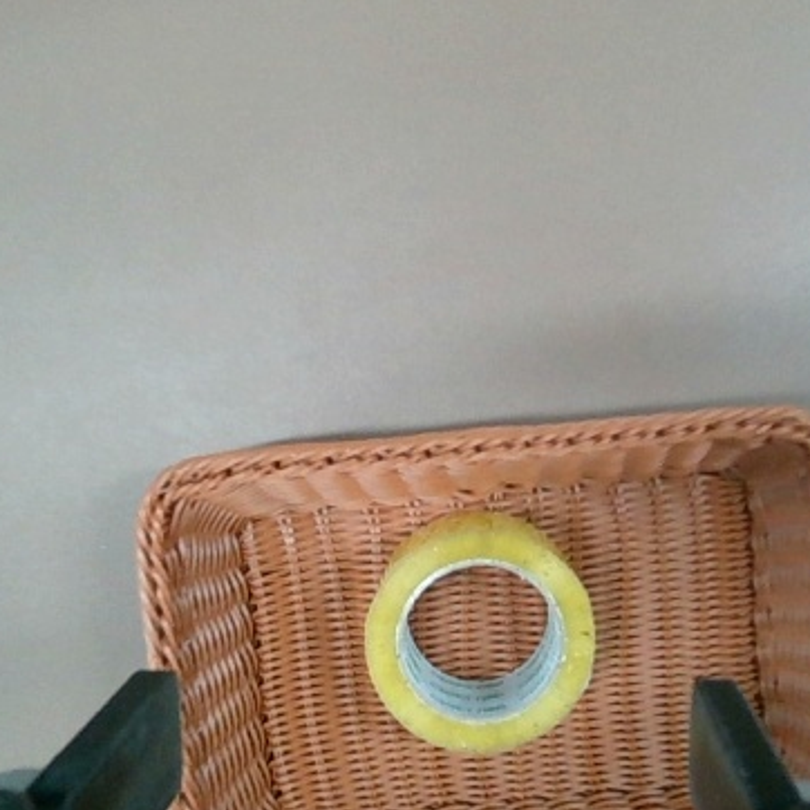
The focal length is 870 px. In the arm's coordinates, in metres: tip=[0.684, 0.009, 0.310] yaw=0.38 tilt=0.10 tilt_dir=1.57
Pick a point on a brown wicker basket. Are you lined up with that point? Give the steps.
Brown wicker basket: at (705, 529)
Going straight down, the gripper lands at: (454, 528)
Gap right in the picture ≈ 0.137 m
Gap up in the picture ≈ -0.011 m
Picture right, in the arm's axes = (cos(yaw), sin(yaw)) = (cos(0.38), sin(0.38)) = (0.929, 0.371)
Picture up, in the arm's axes = (-sin(yaw), cos(yaw)) = (-0.371, 0.929)
Move = gap right * picture right + gap up * picture up = 0.137 * (0.929, 0.371) + (-0.011) * (-0.371, 0.929) = (0.131, 0.041) m
Target = tip + move = (0.684, 0.009) + (0.131, 0.041) = (0.815, 0.050) m
Length of the move = sqrt(0.131^2 + 0.041^2) = 0.137 m
Lined up (within 0.02 m)? 0.137 >= 0.02, so no
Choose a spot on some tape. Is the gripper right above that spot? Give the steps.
Tape: at (493, 714)
Going straight down, the gripper lands at: (454, 528)
Gap right in the picture ≈ 0.019 m
Gap up in the picture ≈ -0.094 m
Picture right, in the arm's axes = (cos(yaw), sin(yaw)) = (cos(0.38), sin(0.38)) = (0.929, 0.371)
Picture up, in the arm's axes = (-sin(yaw), cos(yaw)) = (-0.371, 0.929)
Move = gap right * picture right + gap up * picture up = 0.019 * (0.929, 0.371) + (-0.094) * (-0.371, 0.929) = (0.053, -0.080) m
Target = tip + move = (0.684, 0.009) + (0.053, -0.080) = (0.737, -0.071) m
Length of the move = sqrt(0.053^2 + (-0.080)^2) = 0.096 m
Lined up (within 0.02 m)? 0.096 >= 0.02, so no
